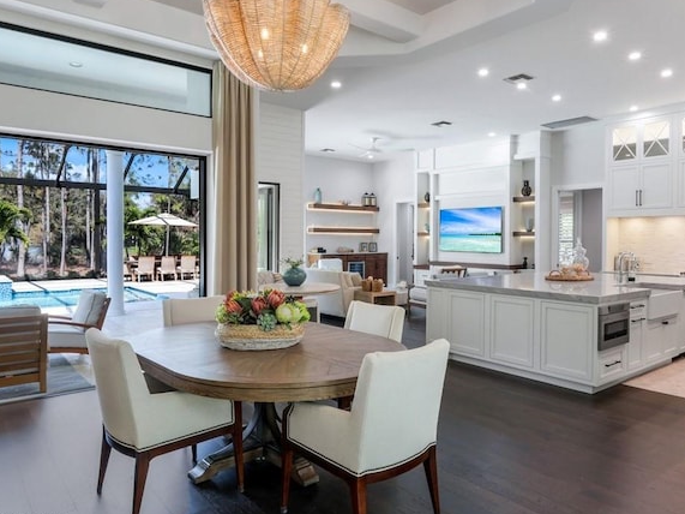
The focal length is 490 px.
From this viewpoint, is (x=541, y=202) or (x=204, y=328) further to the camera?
(x=541, y=202)

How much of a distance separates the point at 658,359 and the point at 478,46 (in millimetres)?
3539

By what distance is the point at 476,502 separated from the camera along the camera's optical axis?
7.74ft

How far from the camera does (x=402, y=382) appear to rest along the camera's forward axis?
193 centimetres

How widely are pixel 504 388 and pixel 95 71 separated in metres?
4.56

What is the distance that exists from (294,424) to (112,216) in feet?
20.6

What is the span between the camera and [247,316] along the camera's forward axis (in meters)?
2.57

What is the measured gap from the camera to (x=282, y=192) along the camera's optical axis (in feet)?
22.5

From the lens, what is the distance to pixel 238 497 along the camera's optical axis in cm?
244

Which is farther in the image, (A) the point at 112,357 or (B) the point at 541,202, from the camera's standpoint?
(B) the point at 541,202

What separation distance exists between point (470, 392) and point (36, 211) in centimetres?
603

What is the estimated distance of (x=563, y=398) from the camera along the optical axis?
3916 mm

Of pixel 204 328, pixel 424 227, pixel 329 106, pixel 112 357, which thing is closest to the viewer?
pixel 112 357

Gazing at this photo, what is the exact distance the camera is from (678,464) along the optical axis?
2761 millimetres

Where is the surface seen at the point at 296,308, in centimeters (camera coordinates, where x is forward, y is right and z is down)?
(259, -24, 27)

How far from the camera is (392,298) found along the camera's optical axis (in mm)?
7525

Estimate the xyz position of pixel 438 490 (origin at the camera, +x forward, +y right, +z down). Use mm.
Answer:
(2295, 455, 1103)

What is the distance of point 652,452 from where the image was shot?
2.92 meters

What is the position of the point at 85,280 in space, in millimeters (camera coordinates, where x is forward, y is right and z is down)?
(7493, -3884, 353)

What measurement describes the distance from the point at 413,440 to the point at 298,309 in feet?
2.96

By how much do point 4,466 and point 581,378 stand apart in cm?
406

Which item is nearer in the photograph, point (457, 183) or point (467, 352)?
point (467, 352)

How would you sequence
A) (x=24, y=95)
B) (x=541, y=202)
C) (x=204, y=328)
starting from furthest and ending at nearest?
(x=541, y=202)
(x=24, y=95)
(x=204, y=328)
